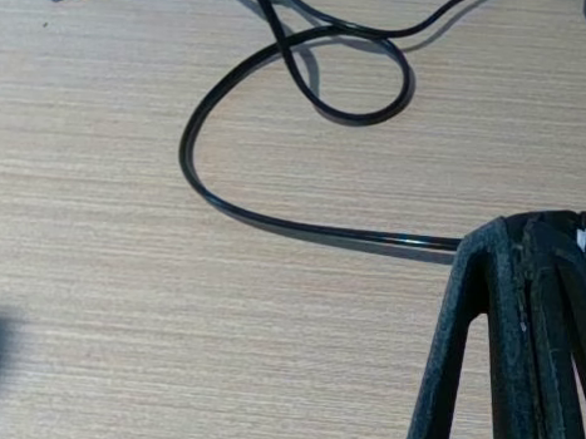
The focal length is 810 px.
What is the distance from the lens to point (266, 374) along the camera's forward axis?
0.864 feet

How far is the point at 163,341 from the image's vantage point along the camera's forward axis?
0.916 feet

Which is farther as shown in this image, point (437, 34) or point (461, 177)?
point (437, 34)

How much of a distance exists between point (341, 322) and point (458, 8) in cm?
18.8

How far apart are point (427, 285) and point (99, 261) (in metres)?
0.12

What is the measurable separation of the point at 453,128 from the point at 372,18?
89 millimetres

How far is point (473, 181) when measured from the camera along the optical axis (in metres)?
0.31

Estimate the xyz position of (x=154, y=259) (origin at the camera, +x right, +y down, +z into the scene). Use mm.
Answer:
(-48, 15, 306)

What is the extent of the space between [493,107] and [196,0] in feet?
0.54

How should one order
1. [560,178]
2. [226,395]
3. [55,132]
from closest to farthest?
[226,395]
[560,178]
[55,132]

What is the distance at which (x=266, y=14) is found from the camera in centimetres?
39.6

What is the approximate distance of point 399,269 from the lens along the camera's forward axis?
0.29 metres

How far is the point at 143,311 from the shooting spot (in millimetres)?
289

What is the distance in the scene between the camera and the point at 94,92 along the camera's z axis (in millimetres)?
382

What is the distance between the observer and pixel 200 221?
31.6 centimetres

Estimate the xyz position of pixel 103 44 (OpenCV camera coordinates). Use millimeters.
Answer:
(-85, -80, 405)

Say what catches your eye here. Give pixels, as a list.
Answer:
- black plug (582, 227)

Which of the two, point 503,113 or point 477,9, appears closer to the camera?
point 503,113
